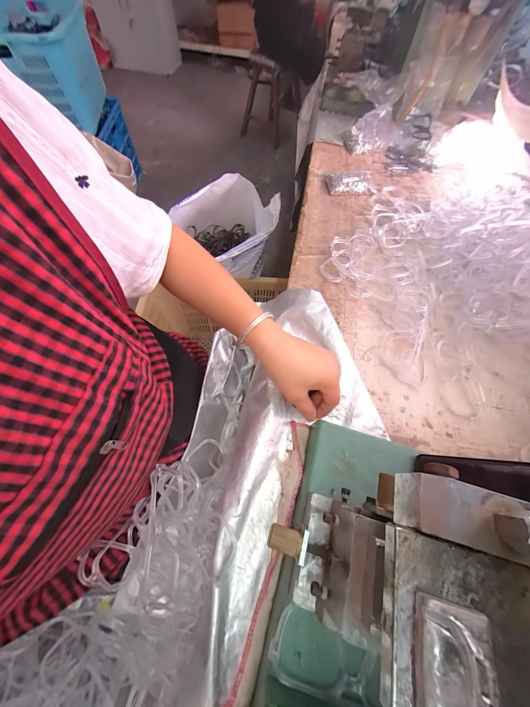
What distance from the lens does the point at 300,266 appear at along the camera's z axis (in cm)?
49.2

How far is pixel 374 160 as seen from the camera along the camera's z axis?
25.54 inches

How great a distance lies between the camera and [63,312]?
0.567 feet

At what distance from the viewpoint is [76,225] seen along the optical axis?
170 millimetres

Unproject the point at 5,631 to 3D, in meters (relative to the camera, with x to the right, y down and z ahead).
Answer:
(-0.284, 0.303, 0.293)

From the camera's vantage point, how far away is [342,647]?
231 mm

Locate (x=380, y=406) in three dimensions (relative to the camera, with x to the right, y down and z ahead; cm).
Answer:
(17.2, 7.7, 37.3)

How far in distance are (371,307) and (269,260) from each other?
4.220 ft

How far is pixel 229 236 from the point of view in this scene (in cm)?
110.6

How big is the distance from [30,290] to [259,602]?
1.142 ft

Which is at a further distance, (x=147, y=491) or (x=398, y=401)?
(x=398, y=401)

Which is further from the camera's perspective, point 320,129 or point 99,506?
point 320,129

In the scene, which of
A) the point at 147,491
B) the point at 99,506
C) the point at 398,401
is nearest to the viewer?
the point at 99,506

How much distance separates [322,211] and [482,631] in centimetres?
63.9

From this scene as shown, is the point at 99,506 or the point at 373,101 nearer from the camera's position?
the point at 99,506

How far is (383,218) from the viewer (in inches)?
20.70

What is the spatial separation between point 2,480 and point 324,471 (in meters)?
0.267

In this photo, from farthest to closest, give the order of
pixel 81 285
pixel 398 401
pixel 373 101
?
pixel 373 101
pixel 398 401
pixel 81 285

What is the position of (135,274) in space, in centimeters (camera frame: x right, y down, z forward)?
(-14.0, -8.7, 26.9)

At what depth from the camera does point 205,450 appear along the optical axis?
0.405m

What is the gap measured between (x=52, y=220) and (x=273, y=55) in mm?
2275

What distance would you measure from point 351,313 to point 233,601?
417 millimetres

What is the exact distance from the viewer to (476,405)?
1.231 feet
